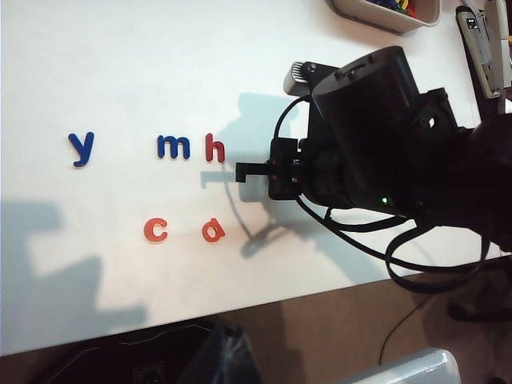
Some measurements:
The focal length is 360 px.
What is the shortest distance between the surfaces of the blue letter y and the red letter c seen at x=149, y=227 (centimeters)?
8.0 cm.
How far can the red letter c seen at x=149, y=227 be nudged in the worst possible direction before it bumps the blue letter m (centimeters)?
6.4 cm.
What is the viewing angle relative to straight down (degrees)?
26 deg.
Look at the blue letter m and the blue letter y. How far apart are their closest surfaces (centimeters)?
6.0 cm.
